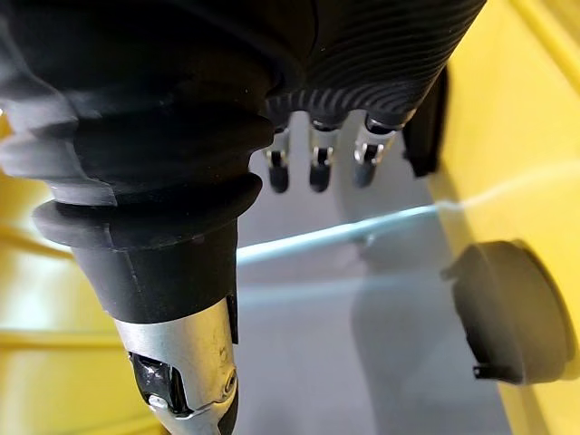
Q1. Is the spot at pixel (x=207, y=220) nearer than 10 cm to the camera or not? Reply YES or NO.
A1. YES

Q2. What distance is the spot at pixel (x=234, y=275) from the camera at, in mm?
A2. 87 mm

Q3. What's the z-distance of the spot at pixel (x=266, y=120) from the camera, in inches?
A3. 2.7 in

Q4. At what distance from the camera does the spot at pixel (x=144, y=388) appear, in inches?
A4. 3.5 in

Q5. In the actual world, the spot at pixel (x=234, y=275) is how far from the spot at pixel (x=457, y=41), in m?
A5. 0.095 m

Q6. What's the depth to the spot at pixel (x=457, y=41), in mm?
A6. 78 mm

